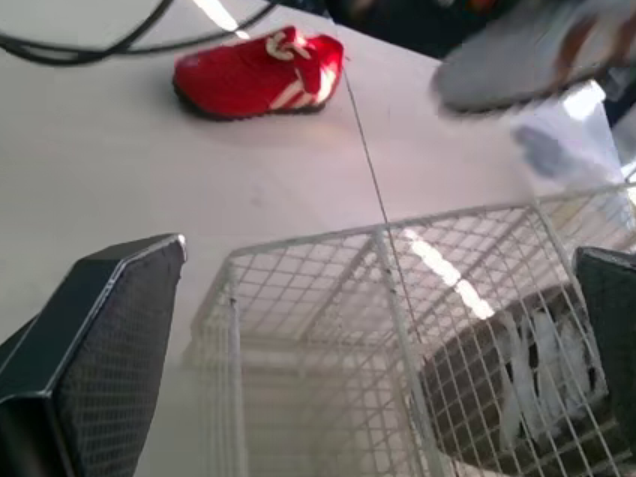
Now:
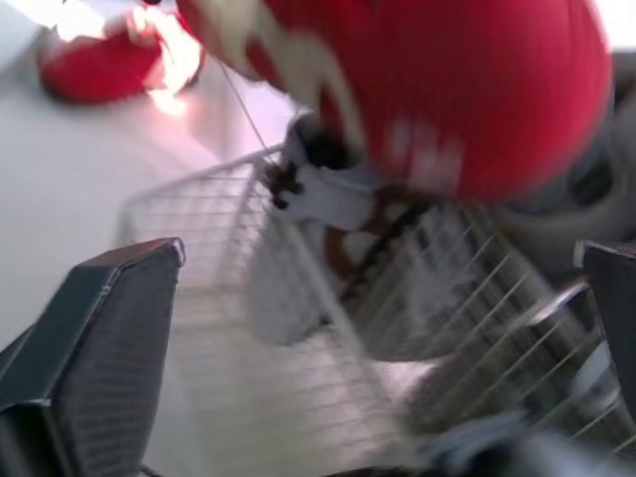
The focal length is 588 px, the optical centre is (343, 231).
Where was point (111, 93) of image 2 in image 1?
[238, 111]
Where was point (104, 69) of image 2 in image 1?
[236, 85]
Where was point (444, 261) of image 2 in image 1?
[553, 390]
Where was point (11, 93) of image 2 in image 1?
[144, 93]
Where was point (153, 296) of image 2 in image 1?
on the gripper
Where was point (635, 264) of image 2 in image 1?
on the gripper
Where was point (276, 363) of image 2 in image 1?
[344, 431]
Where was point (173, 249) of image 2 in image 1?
on the gripper
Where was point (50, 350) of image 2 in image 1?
on the gripper
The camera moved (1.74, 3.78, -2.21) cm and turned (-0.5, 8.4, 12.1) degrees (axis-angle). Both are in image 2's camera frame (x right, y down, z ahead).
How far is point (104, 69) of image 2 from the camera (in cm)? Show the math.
In image 1: (236, 85)
Lens distortion: small
With the camera's turn undone = (236, 85) rotated by (0.5, -8.4, -12.1) degrees = (113, 109)
Shift in y = 109 - 69 = 40 px
Pixels from centre = 109 - 231 = -122 px
Depth = (focal length * move down - pixels from centre * move ahead) / shift = (588 * 3.78 - (-122) * (-2.21)) / 40 = (2222.64 - 269.62) / 40 = 1953.02 / 40 = 48.8 cm
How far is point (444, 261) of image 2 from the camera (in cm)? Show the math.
In image 1: (553, 390)
Lens distortion: small
With the camera's turn undone = (553, 390) rotated by (0.5, -8.4, -12.1) degrees = (487, 341)
Shift in y = 341 - 261 = 80 px
Pixels from centre = 341 - 231 = 110 px
Depth = (focal length * move down - pixels from centre * move ahead) / shift = (588 * 3.78 - 110 * (-2.21)) / 80 = (2222.64 - (-243.1)) / 80 = 2465.74 / 80 = 30.8 cm
